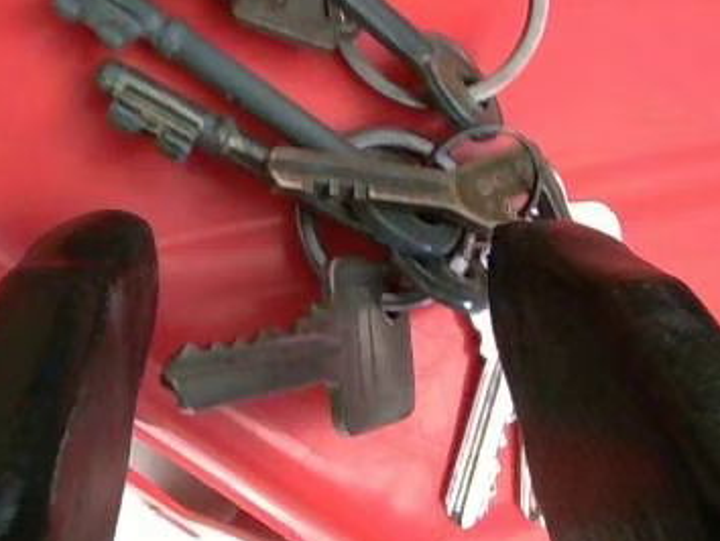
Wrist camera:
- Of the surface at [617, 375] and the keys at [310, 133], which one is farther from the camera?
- The keys at [310, 133]
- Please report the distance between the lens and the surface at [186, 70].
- 10.8 cm
